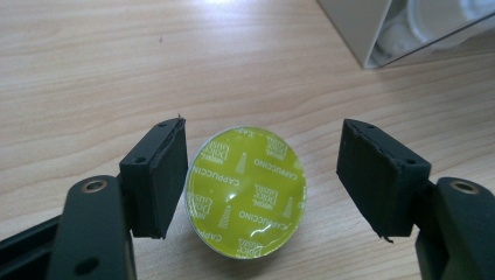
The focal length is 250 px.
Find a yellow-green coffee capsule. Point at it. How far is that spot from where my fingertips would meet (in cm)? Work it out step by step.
Where the fingertips would meet: at (258, 129), depth: about 10.8 cm
Yellow-green coffee capsule: at (245, 193), depth: about 10.2 cm
Ahead = object depth - fingertip depth = 10.2 - 10.8 = -0.6 cm
Right of the fingertips: about -0.5 cm
Down from the fingertips: about 2.6 cm
Straight-line distance = sqrt(ahead^2 + right^2 + down^2) = sqrt((-0.6)^2 + (-0.5)^2 + 2.6^2) = 2.7 cm
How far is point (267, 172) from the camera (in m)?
0.106
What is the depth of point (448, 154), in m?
0.162
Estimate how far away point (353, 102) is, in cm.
17.9
